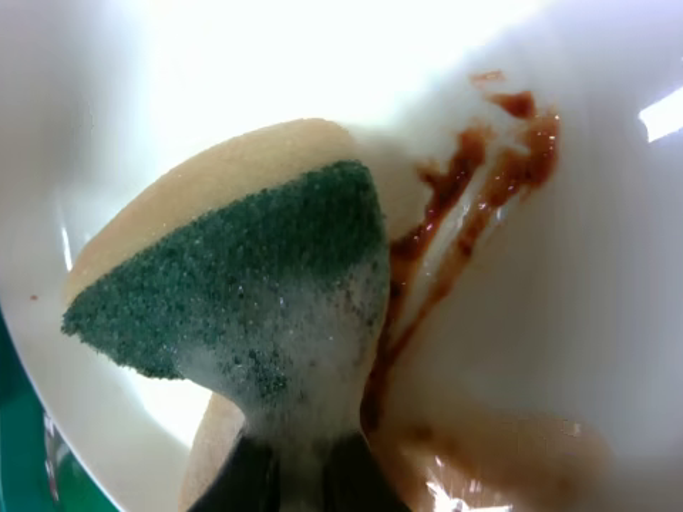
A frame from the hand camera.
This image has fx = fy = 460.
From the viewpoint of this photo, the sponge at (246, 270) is 7.1 cm away.
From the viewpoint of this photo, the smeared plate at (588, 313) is 9.2 cm away.
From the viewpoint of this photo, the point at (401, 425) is 10.6 cm away.
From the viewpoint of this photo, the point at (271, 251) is 7.1 cm away.
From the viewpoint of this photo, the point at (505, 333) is 9.8 cm away.
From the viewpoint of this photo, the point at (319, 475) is 7.2 cm away.
